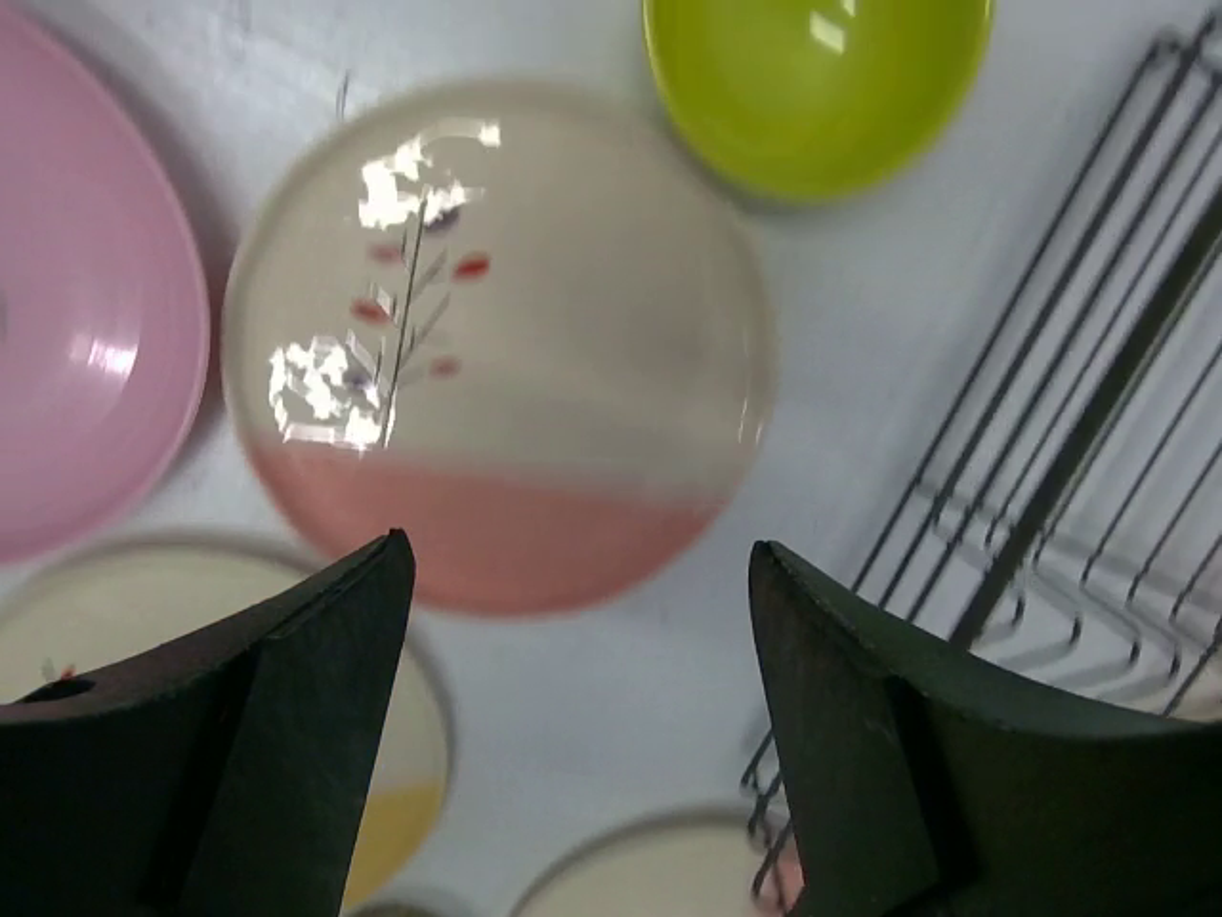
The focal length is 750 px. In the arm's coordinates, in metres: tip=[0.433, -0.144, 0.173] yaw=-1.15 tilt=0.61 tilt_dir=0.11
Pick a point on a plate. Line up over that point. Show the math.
Plate: at (499, 348)
Going straight down, the gripper lands at: (516, 390)
Offset right in the picture ≈ -0.006 m
Offset up in the picture ≈ 0.016 m
Picture right, in the arm's axes = (cos(yaw), sin(yaw)) = (cos(-1.15), sin(-1.15)) = (0.408, -0.913)
Picture up, in the arm's axes = (-sin(yaw), cos(yaw)) = (0.913, 0.408)
Move = offset right × picture right + offset up × picture up = -0.006 × (0.408, -0.913) + 0.016 × (0.913, 0.408) = (0.012, 0.012) m
New position = tip + move = (0.433, -0.144) + (0.012, 0.012) = (0.445, -0.132) m
Distance to move = √(0.012² + 0.012²) = 0.017 m
Already lined up (within 0.02 m)? 0.017 < 0.02, so yes
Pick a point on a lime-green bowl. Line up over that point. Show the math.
Lime-green bowl: at (804, 100)
Going straight down, the gripper lands at: (516, 390)
Offset right in the picture ≈ 0.107 m
Offset up in the picture ≈ 0.107 m
Picture right, in the arm's axes = (cos(yaw), sin(yaw)) = (cos(-1.15), sin(-1.15)) = (0.408, -0.913)
Picture up, in the arm's axes = (-sin(yaw), cos(yaw)) = (0.913, 0.408)
Move = offset right × picture right + offset up × picture up = 0.107 × (0.408, -0.913) + 0.107 × (0.913, 0.408) = (0.141, -0.054) m
New position = tip + move = (0.433, -0.144) + (0.141, -0.054) = (0.574, -0.198) m
Distance to move = √(0.141² + (-0.054)²) = 0.151 m
Already lined up (within 0.02 m)? 0.151 ≥ 0.02, so no
